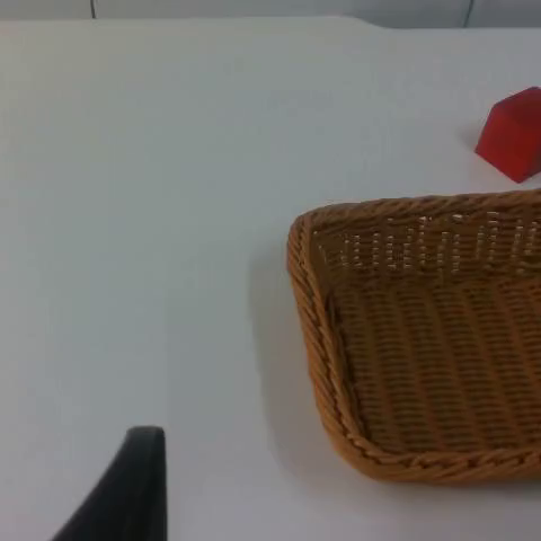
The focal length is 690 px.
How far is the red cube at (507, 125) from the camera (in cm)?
55.2
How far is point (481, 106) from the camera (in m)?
0.636
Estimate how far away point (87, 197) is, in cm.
56.6
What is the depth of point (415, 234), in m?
0.472
